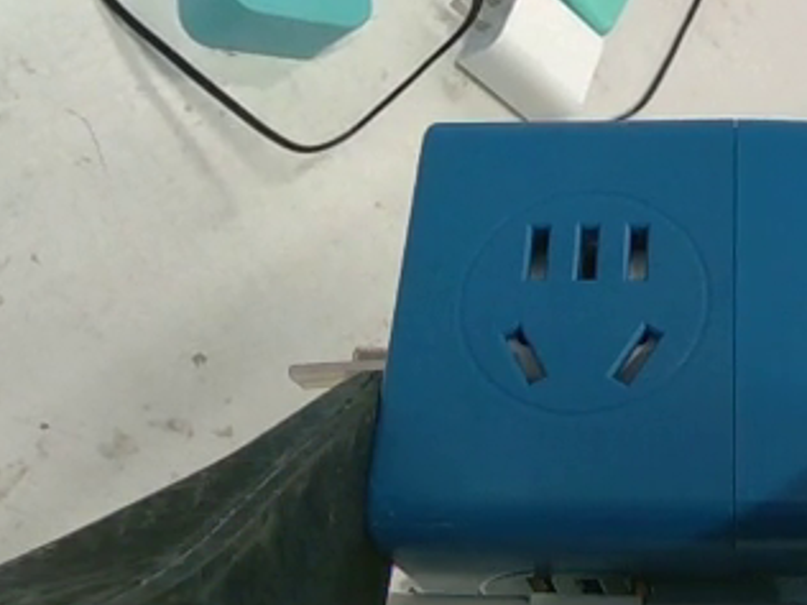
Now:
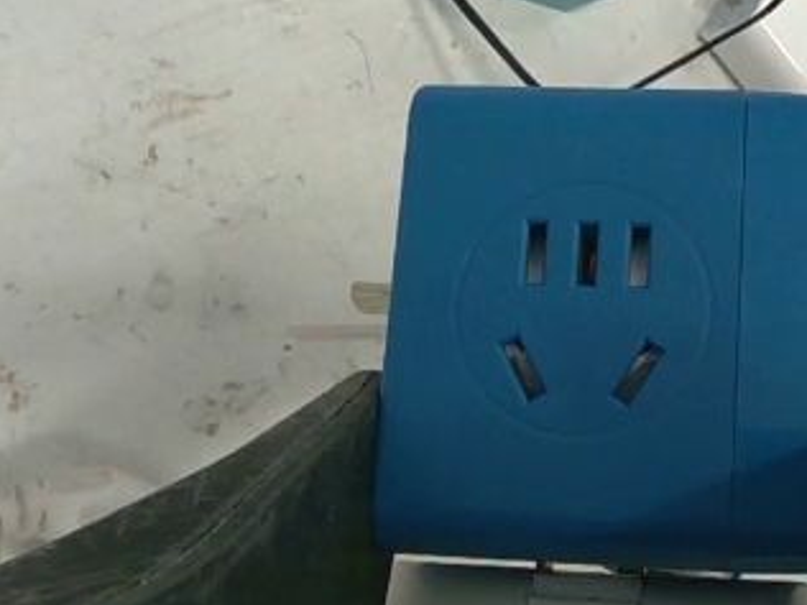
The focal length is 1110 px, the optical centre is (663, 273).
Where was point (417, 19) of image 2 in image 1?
[144, 87]
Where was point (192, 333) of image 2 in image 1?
out of view
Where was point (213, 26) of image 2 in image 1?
out of view
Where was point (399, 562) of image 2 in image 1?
moved
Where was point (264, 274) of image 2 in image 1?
[7, 358]
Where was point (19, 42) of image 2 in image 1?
out of view
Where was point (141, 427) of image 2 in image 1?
out of view
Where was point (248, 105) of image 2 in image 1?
out of view
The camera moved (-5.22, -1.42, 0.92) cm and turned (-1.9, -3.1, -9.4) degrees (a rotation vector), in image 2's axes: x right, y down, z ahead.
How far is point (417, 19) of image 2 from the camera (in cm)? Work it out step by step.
Same point in image 1: (144, 87)
Lens distortion: small
Corrected for the turn = (144, 87) rotated by (1.9, 3.1, 9.4) degrees = (251, -23)
Disparity in x = 251 − 417 = -166 px
Pixels from centre = 251 − 663 = -412 px
Depth = (focal length × move right − pixels from centre × move ahead) ÷ disparity = (1110 × (-5.22) − (-412) × 0.92) ÷ (-166) = (-5794.2 − (-379.04)) ÷ (-166) = -5415.16 ÷ (-166) = 32.6 cm
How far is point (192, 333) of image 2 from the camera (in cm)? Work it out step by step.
Same point in image 1: out of view, so can't triangulate
Depth ≈ 27.1 cm
